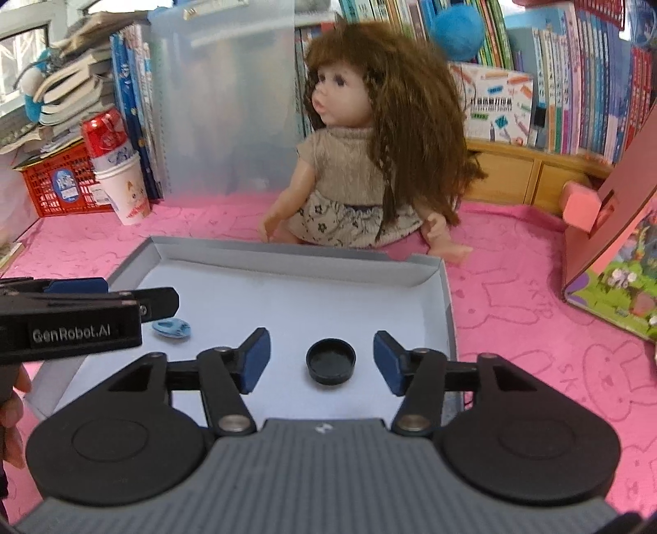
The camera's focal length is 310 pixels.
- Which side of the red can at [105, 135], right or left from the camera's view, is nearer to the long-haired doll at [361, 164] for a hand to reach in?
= right
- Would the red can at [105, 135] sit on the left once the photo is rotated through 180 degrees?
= no
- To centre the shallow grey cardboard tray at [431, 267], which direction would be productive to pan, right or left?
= right
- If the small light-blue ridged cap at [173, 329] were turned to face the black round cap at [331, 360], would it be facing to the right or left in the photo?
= right
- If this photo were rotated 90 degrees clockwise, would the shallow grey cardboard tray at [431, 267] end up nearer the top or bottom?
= bottom
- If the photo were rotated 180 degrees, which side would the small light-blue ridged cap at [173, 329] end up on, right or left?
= right
